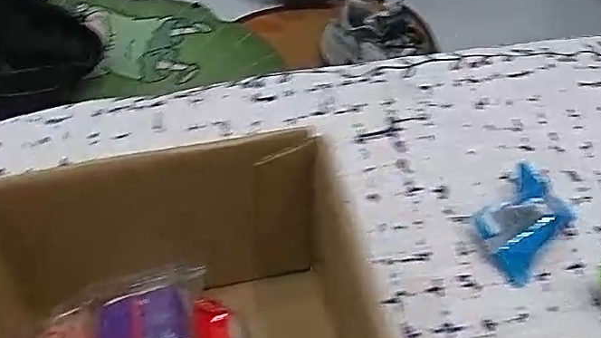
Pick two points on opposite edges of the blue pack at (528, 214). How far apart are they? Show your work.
True size ≈ 5.2 cm
Edges: (489, 261), (551, 188)
Apparent size = √((551 − 489)² + (261 − 188)²) = 96 px
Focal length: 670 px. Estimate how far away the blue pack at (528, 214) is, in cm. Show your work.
Distance from the camera = focal length × true size / apparent size = 670 × 5.2 / 96 = 36.3 cm
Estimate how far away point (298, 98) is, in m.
0.413
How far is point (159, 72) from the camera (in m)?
1.089
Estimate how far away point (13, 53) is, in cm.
88.8
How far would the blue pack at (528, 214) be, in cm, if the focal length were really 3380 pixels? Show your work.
Distance from the camera = focal length × true size / apparent size = 3380 × 5.2 / 96 = 183.1 cm
